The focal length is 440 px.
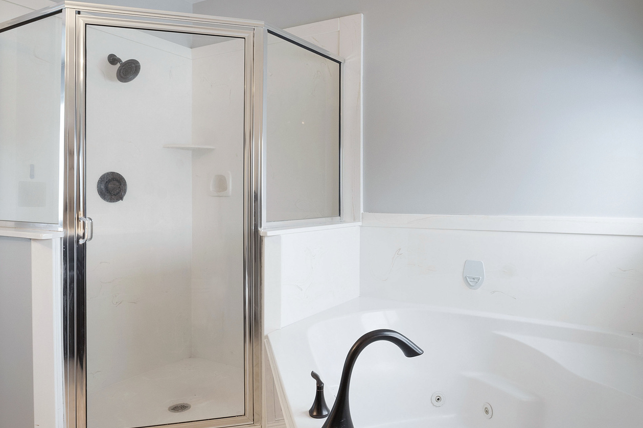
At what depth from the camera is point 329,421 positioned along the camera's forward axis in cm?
94

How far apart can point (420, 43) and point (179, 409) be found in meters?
1.93

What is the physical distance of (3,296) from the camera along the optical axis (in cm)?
187

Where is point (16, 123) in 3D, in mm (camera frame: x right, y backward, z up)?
(-1235, -2007, 374)

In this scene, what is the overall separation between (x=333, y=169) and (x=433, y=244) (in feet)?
2.10

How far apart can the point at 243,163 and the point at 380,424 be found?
1.14 m

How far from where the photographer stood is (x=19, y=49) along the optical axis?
1993 mm

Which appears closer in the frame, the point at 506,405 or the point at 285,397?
the point at 285,397

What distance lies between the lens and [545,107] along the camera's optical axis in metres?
1.75

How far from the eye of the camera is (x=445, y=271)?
1995mm

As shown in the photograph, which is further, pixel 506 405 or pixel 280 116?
pixel 280 116

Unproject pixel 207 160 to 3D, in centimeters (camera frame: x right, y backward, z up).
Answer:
(-45, -188, 22)

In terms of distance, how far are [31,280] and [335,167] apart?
4.34ft

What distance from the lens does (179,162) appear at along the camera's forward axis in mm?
1885

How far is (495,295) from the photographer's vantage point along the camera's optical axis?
1855mm

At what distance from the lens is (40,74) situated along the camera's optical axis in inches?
74.7

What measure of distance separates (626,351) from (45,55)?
2464mm

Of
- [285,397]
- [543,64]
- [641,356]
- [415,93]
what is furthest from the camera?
[415,93]

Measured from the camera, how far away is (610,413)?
3.70ft

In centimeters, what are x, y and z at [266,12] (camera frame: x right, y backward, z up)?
(-30, -265, 119)

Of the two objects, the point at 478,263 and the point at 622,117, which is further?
the point at 478,263

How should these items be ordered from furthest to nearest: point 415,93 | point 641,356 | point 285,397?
point 415,93, point 641,356, point 285,397

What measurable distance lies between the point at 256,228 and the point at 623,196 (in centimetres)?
148
